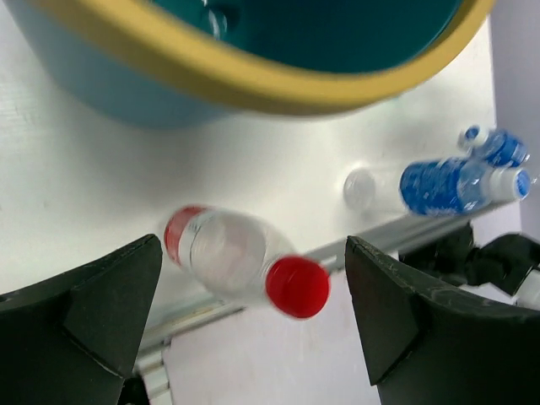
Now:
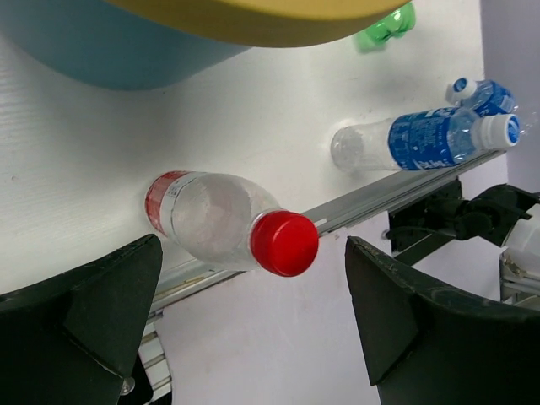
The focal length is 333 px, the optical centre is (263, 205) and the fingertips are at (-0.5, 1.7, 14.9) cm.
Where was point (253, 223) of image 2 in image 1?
[269, 266]
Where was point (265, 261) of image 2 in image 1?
[278, 301]
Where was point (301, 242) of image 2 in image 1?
[314, 288]
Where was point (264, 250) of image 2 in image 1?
[278, 291]
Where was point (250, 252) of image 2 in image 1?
[264, 291]
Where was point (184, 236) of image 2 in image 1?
[201, 270]
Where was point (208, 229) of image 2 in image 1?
[225, 265]
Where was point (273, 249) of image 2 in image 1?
[287, 291]
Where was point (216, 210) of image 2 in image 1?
[233, 248]
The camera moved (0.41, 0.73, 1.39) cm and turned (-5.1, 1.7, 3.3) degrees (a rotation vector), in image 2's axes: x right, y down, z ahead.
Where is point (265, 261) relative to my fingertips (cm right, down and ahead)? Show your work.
In image 1: (278, 301)
Lens distortion: small
Corrected for the turn = (278, 301) rotated by (5.1, -1.7, -3.3) degrees = (272, 269)
Disparity in y = 269 − 261 = 8 px, too small to triangulate
Estimated depth ≈ 15.6 cm
Right of the camera = (x − centre x) × depth ÷ focal length = (265 − 263) × 15.6 ÷ 333 = 0.1 cm
Down from the camera = (y − centre y) × depth ÷ focal length = (261 − 205) × 15.6 ÷ 333 = 2.6 cm
Offset = (right, down, depth) − fingertips = (0.1, 2.6, 15.6) − (-0.5, 1.7, 14.9) = (0.6, 0.9, 0.7) cm
Would the fingertips close on that exact spot? maybe
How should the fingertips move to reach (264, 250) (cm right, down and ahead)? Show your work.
In image 1: (278, 291)
Lens distortion: small, but the shift is too small to rely on once the turn is undone
Estimated depth ≈ 15.4 cm
Right of the camera = (x − centre x) × depth ÷ focal length = (264 − 263) × 15.4 ÷ 333 = 0.0 cm
Down from the camera = (y − centre y) × depth ÷ focal length = (250 − 205) × 15.4 ÷ 333 = 2.1 cm
Offset = (right, down, depth) − fingertips = (0.0, 2.1, 15.4) − (-0.5, 1.7, 14.9) = (0.5, 0.4, 0.5) cm
Would the fingertips close on that exact spot? yes
